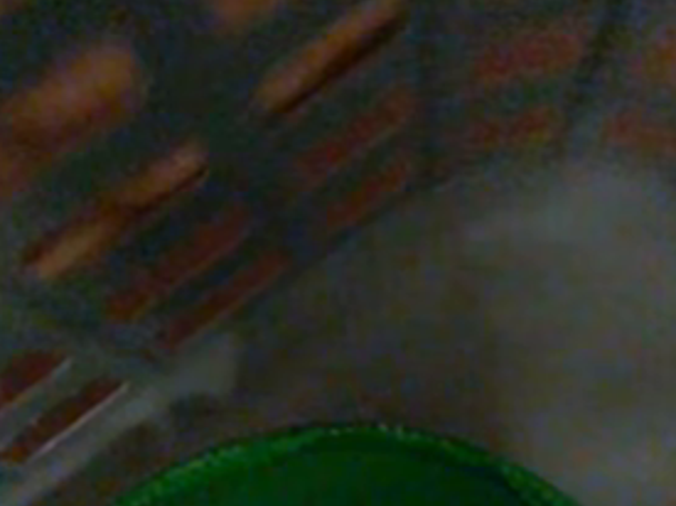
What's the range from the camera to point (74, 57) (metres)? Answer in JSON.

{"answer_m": 0.079}

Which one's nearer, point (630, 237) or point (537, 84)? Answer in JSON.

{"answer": "point (537, 84)"}

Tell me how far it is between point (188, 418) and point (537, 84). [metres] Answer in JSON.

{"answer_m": 0.093}

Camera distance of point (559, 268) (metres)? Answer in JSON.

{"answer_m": 0.165}

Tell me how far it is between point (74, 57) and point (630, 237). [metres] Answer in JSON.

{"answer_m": 0.121}

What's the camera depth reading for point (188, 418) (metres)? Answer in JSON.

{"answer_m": 0.161}

